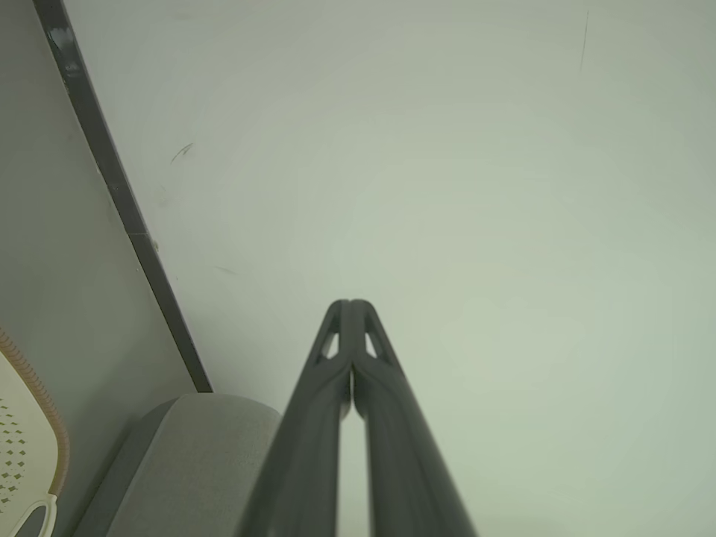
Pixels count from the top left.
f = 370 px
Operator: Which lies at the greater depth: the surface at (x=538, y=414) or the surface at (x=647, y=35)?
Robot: the surface at (x=538, y=414)
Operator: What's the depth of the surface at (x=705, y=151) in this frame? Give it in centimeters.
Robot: 50 cm
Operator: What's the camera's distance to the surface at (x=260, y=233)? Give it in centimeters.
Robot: 63 cm
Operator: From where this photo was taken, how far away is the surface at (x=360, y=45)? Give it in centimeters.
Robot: 50 cm
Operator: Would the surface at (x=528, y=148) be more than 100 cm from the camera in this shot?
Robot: no
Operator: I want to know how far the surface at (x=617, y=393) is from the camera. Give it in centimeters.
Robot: 69 cm
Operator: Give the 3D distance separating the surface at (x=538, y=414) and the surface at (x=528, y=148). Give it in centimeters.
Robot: 54 cm
